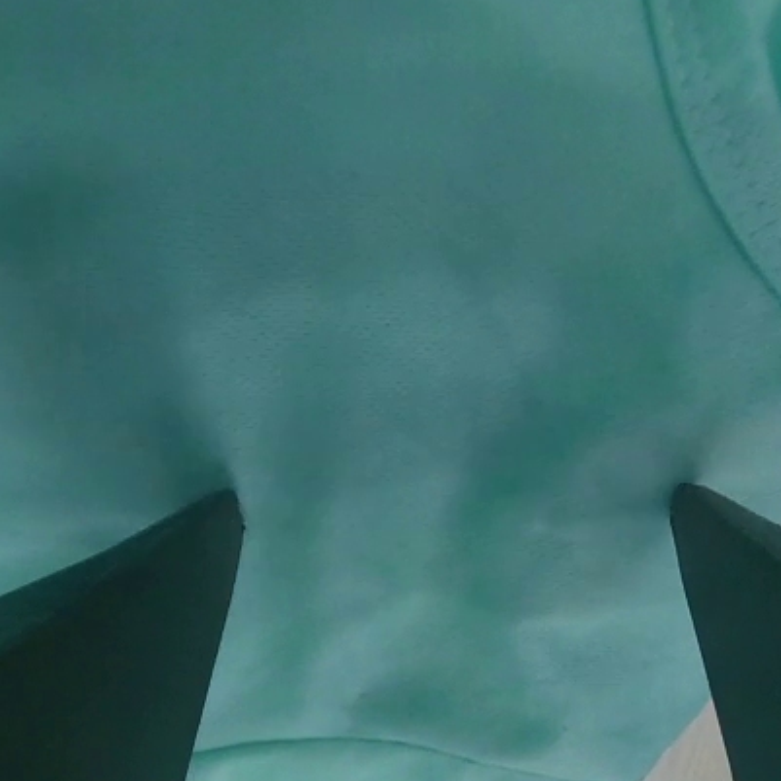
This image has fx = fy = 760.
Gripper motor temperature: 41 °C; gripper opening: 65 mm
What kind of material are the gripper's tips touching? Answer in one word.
Fabric

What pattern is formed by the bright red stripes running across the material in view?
No red stripes; it's plain.

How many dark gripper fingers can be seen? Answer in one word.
Two

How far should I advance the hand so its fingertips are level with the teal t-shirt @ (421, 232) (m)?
0.020 metres

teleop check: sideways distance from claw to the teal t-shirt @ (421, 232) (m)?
left 0.005 metres

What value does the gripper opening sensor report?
65 mm

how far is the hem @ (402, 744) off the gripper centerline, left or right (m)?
left 0.014 metres

